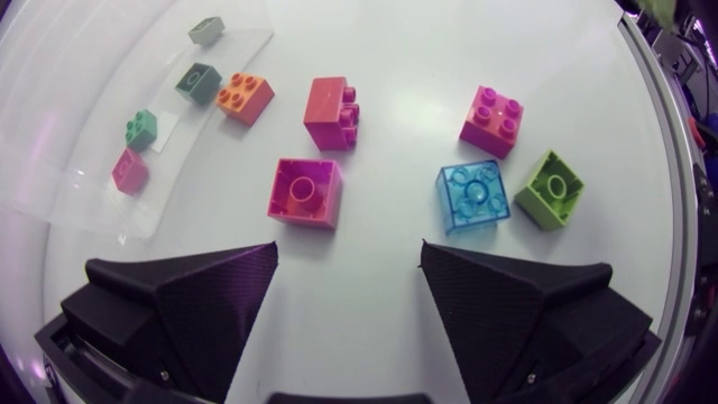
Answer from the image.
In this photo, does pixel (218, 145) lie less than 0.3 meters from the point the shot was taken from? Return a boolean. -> true
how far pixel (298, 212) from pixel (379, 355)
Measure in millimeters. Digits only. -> 87
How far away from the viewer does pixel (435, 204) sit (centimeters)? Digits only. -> 13.2
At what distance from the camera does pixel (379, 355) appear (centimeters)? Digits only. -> 11.0
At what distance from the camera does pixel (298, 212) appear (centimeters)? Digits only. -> 12.8
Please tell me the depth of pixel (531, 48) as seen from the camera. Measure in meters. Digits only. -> 0.159
